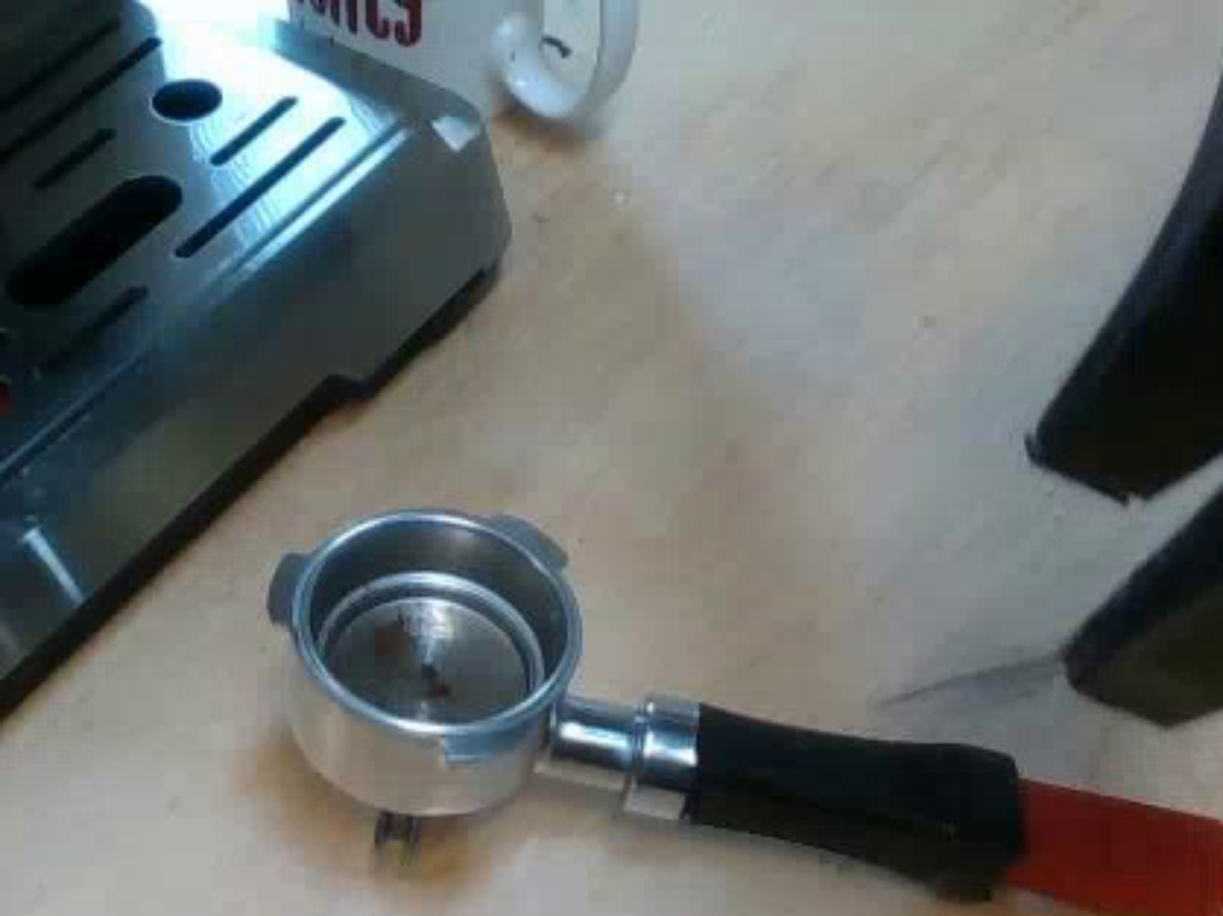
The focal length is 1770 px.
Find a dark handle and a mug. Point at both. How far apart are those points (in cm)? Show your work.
Dark handle: at (928, 812), depth ~ 37.3 cm
Mug: at (460, 33), depth ~ 52.7 cm
Gap in the image plane ~ 24.2 cm
Depth gap = 52.7 - 37.3 = 15.4 cm
Total distance = sqrt(gap in the image plane**2 + depth gap**2) = sqrt(24.2**2 + 15.4**2) = 28.7 cm
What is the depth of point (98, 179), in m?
0.454
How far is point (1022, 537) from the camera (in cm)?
45.4
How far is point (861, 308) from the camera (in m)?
0.505
